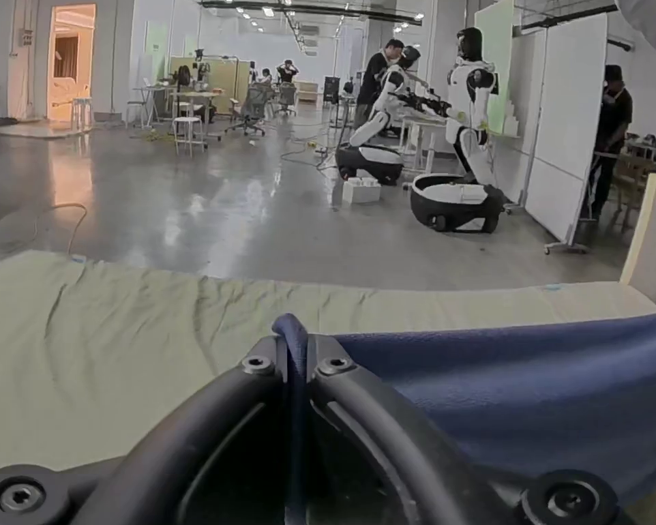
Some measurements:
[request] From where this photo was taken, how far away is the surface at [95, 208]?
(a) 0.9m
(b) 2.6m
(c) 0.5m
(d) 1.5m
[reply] (b) 2.6m
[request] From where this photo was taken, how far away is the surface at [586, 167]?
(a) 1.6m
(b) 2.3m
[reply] (b) 2.3m
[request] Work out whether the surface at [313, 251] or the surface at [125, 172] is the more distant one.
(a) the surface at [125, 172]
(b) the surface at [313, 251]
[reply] (a) the surface at [125, 172]
